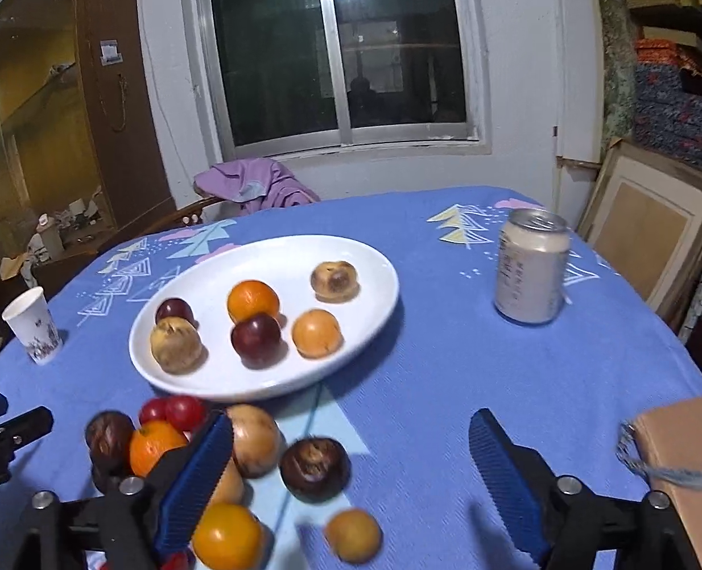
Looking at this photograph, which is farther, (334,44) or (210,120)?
(210,120)

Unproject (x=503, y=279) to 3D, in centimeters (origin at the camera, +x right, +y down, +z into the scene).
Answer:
(13.1, -0.7, 28.3)

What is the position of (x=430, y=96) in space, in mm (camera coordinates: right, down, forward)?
(328, -799, 1293)

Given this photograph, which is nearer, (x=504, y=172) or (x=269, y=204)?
(x=269, y=204)

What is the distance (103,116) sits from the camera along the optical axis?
922mm

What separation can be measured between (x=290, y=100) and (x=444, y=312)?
138.1 centimetres

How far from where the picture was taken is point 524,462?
0.233 feet

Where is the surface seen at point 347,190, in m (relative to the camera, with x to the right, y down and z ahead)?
(-0.015, -0.389, 1.410)

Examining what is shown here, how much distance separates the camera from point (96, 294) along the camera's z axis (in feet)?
1.537

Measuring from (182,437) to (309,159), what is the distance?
133.1 centimetres

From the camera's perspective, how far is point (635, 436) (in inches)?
6.09

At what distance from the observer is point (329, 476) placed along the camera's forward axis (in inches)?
6.61

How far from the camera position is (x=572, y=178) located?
4.007ft

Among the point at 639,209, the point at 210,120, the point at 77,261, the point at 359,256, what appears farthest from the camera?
the point at 210,120

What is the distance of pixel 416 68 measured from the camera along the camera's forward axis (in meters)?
1.238

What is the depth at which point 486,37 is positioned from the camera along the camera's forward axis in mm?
1023

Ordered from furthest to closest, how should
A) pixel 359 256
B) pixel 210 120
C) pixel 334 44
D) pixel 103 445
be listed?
pixel 210 120 > pixel 334 44 > pixel 359 256 > pixel 103 445

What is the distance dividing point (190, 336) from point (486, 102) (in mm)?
1382

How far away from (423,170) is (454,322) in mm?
1162

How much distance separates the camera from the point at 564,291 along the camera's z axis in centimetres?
30.4

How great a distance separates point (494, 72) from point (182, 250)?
4.131 ft

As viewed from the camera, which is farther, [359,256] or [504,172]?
[504,172]

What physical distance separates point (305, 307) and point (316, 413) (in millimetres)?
127
